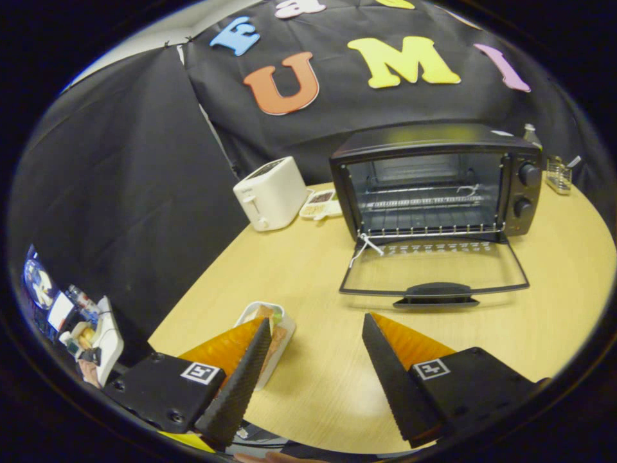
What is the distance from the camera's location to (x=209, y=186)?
807 millimetres

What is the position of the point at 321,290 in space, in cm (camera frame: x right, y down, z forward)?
(2.1, 11.0, 33.2)

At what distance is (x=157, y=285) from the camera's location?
2.111ft

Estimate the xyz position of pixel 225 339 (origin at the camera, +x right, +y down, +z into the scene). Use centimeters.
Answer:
(-5.0, 7.2, 10.2)

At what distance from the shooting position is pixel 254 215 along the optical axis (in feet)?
1.798

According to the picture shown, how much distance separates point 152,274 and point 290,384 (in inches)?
28.80

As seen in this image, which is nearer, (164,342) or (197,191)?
(164,342)

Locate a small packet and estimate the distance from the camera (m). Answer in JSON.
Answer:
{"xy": [320, 204], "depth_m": 0.602}

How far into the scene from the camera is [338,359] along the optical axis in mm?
205

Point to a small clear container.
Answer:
(559,175)

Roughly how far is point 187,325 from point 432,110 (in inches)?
37.46

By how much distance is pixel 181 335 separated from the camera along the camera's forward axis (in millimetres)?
318

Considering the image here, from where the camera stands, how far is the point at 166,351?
277 millimetres

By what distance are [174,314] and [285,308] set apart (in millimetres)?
307

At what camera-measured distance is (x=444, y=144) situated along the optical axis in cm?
21.6

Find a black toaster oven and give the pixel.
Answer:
(436, 177)

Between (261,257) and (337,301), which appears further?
(261,257)

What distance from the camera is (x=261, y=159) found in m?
0.831

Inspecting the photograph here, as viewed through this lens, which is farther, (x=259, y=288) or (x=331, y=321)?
(x=259, y=288)

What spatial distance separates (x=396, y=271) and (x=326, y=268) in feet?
0.423

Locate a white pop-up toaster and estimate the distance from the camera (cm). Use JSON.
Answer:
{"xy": [272, 193], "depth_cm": 50.4}
